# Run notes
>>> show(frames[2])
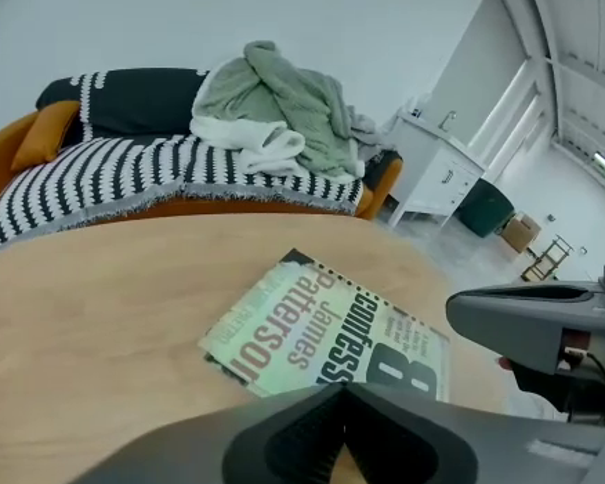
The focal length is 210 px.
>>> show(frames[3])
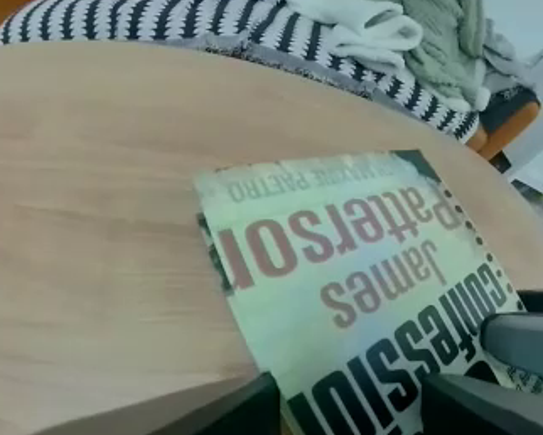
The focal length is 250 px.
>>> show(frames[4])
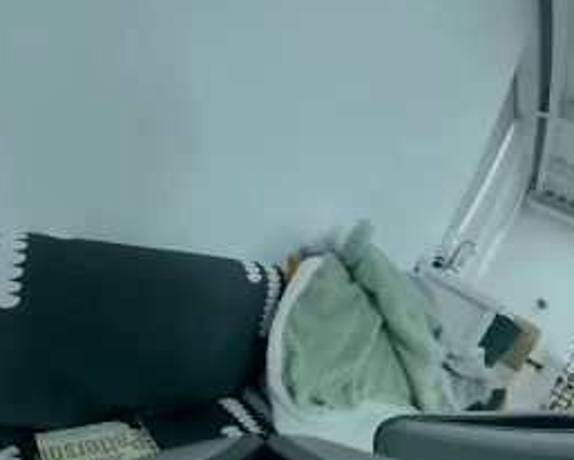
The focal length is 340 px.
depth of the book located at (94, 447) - 14.3in.
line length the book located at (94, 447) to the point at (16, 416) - 4.5in.
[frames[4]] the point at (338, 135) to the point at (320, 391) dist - 21.8in.
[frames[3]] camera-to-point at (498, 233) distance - 8.1in.
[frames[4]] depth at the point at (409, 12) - 30.5in.
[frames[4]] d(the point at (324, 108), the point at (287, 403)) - 23.3in.
